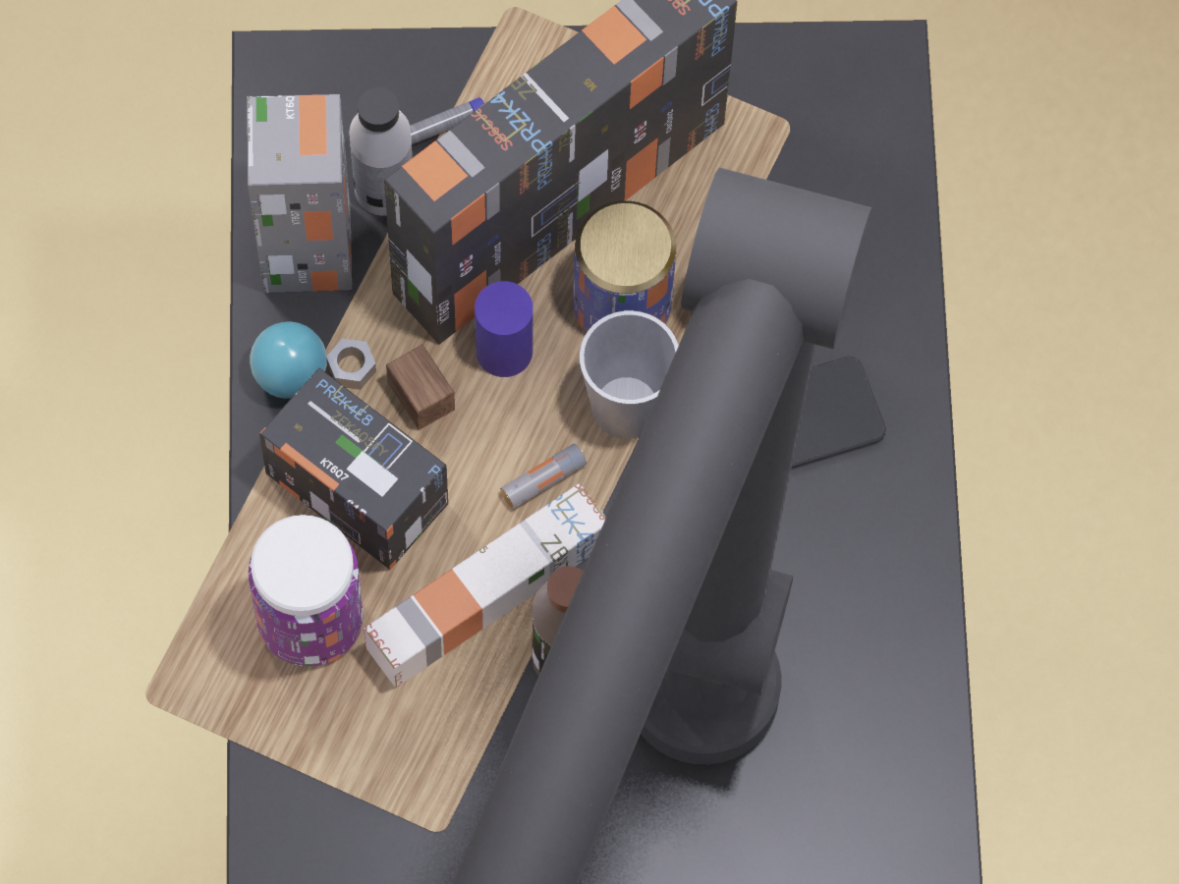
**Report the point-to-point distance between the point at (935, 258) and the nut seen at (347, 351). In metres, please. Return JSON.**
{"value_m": 0.45}

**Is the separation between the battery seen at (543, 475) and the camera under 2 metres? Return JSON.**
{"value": false}

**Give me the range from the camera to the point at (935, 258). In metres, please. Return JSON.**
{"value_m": 3.03}

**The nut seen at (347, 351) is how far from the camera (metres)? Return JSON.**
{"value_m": 2.99}

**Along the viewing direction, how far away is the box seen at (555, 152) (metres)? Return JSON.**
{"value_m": 2.86}

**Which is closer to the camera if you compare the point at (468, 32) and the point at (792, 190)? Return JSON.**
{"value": "point at (792, 190)"}

